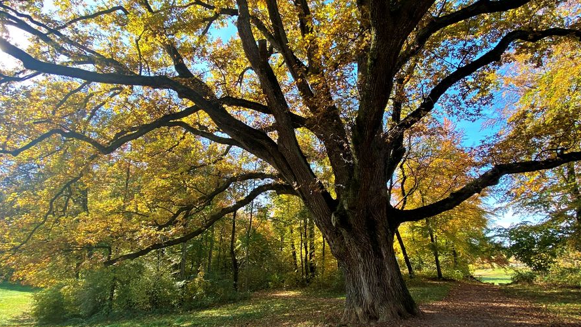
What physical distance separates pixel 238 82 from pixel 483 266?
64.4ft

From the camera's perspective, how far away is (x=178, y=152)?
9128mm

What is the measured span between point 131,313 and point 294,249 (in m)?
11.4

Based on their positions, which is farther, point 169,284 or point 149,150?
point 169,284

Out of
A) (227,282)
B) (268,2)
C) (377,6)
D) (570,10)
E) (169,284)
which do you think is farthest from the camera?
(227,282)

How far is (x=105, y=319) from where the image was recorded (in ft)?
36.6

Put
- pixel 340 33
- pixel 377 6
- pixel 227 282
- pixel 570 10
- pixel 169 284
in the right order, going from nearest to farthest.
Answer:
pixel 377 6
pixel 340 33
pixel 570 10
pixel 169 284
pixel 227 282

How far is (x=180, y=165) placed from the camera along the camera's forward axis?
356 inches

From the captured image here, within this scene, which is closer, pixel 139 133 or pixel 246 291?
pixel 139 133

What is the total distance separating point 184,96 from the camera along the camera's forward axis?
5.44 m

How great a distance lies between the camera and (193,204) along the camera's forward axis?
340 inches

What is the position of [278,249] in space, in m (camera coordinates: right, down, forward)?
(-0.95, 6.89, 21.25)

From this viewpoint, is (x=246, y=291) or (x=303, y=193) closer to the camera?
(x=303, y=193)

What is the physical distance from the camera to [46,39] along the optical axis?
5302mm

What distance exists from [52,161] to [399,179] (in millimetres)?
14276

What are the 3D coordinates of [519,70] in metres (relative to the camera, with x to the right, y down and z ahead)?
(11.00, -4.45, 12.41)

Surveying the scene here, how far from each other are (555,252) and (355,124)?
15.3 meters

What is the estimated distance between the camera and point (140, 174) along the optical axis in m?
9.66

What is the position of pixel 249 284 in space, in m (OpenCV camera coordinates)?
(-2.84, 8.45, 18.67)

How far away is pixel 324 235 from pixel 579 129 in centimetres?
616

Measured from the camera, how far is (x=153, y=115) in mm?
6418

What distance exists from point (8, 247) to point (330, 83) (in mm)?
12747

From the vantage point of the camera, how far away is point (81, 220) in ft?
36.8
